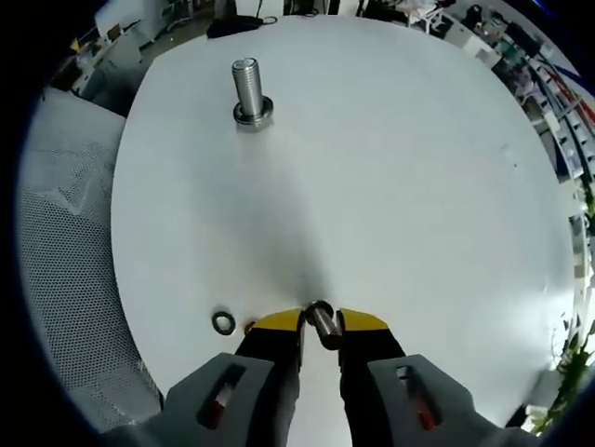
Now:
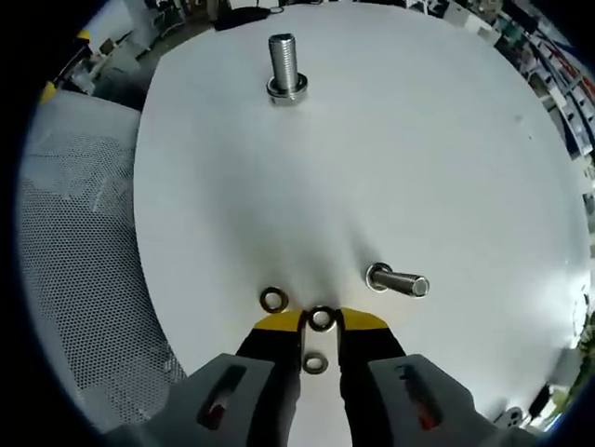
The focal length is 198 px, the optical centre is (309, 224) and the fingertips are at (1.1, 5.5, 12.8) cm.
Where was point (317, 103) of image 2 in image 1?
[282, 129]
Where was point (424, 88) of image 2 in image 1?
[403, 113]
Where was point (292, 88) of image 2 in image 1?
[256, 115]
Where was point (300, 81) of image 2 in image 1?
[266, 106]
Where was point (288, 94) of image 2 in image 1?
[252, 121]
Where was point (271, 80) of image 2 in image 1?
[236, 105]
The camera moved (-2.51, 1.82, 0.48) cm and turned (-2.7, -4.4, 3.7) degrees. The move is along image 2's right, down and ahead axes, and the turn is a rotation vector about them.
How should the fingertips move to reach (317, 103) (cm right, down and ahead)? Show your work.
In image 1: (282, 129)
Lens distortion: too large to triangulate
Estimated depth ≈ 15.2 cm
Right of the camera ≈ 0.7 cm
Down from the camera ≈ -10.7 cm
From the fingertips = (right, down, depth) - fingertips = (0.7, -10.7, 15.2) - (1.1, 5.5, 12.8) = (-0.4, -16.2, 2.4) cm
Between the fingers? no
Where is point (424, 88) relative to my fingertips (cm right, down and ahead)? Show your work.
In image 1: (403, 113)
Lens distortion: too large to triangulate
Estimated depth ≈ 15.9 cm
Right of the camera ≈ 13.2 cm
Down from the camera ≈ -15.7 cm
From the fingertips = (right, down, depth) - fingertips = (13.2, -15.7, 15.9) - (1.1, 5.5, 12.8) = (12.1, -21.2, 3.1) cm
Between the fingers? no
